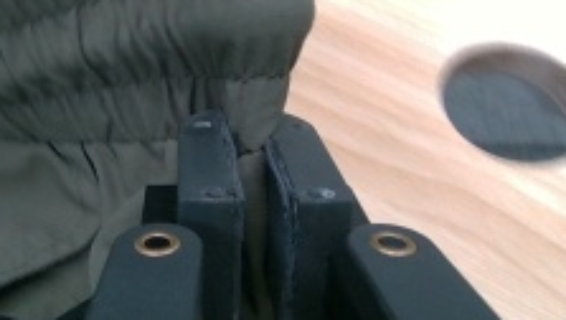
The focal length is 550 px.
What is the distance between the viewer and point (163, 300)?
0.200ft

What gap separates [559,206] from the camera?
0.590ft

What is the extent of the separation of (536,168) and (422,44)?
2.24 inches

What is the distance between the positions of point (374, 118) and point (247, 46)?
0.090 metres

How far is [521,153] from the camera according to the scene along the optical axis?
187 mm

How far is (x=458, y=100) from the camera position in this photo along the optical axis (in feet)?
0.645

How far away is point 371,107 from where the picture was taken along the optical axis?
0.195 m

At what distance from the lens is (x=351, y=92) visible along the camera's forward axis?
197 millimetres

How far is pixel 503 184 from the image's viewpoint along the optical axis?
18.3 centimetres

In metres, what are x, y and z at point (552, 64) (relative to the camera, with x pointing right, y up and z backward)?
(0.091, 0.033, -0.203)

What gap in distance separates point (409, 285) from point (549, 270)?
0.394 ft

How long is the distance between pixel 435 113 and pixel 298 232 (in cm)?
12.4

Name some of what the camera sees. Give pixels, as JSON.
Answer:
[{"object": "shorts", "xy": [79, 11]}]

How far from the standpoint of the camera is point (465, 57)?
20.5 centimetres

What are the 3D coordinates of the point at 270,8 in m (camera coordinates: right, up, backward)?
(-0.003, 0.030, -0.111)
